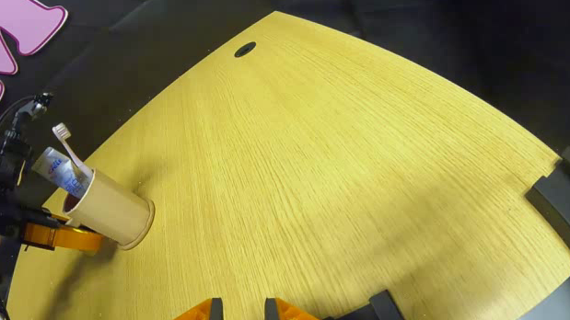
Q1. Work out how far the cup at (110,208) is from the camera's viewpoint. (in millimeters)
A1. about 304 millimeters

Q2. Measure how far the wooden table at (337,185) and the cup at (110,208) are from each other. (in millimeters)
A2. about 260 millimeters

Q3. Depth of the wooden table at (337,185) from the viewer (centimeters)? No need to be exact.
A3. about 23 centimeters

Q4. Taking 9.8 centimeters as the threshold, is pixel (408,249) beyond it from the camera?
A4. yes

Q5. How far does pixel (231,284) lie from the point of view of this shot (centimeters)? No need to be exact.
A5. about 22 centimeters

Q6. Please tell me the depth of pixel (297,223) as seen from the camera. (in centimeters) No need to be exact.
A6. about 23 centimeters

